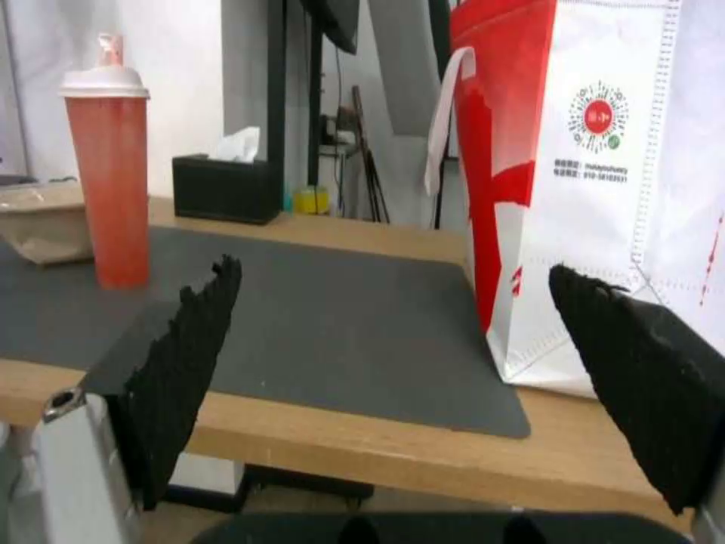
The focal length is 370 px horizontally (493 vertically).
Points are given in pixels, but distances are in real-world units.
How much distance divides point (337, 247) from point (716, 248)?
1.749ft

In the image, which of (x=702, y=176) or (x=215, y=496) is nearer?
(x=702, y=176)

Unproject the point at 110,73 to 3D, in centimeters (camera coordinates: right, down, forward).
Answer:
(-27.9, -16.4, 40.0)

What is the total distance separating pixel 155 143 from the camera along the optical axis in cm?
93.3

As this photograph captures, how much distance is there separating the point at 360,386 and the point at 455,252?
44.7 cm

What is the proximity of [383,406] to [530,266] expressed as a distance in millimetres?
161

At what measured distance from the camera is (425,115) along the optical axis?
6.104 feet

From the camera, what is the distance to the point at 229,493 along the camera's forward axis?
1239 mm

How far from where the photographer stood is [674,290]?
0.29 metres

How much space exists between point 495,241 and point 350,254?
1.136ft

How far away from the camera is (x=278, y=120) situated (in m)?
1.01

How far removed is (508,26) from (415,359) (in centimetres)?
25.6

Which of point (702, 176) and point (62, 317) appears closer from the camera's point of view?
point (702, 176)

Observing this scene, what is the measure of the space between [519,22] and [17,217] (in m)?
0.60

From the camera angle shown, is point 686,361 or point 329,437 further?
point 329,437

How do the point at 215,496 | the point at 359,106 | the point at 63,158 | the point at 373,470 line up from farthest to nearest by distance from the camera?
the point at 359,106 → the point at 215,496 → the point at 63,158 → the point at 373,470

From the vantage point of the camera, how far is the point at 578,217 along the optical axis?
0.31 m

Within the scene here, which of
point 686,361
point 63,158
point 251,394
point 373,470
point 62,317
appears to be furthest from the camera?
point 63,158

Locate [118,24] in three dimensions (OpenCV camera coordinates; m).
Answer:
(-0.596, -0.451, 0.881)

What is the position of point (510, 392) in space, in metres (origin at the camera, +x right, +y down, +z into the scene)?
(0.138, 0.085, 0.341)

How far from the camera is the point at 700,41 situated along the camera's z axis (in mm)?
275

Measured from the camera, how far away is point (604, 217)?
30.2cm

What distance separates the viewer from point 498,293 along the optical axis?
0.35 metres
